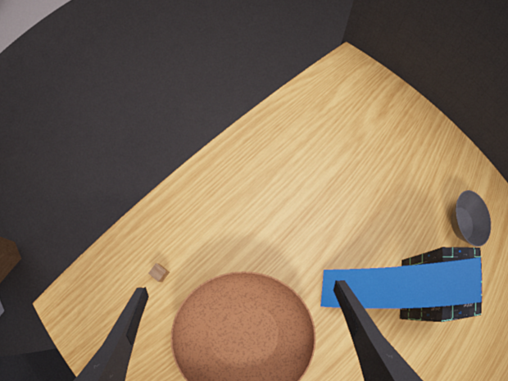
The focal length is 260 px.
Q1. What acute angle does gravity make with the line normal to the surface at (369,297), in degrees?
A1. About 38°

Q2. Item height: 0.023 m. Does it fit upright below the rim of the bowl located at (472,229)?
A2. Yes

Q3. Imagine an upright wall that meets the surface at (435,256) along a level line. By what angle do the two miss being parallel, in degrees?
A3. About 0°

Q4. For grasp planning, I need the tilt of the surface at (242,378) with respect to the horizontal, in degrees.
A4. About 37°

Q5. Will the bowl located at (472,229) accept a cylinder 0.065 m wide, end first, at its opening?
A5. Yes

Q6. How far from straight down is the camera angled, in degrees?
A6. About 22°

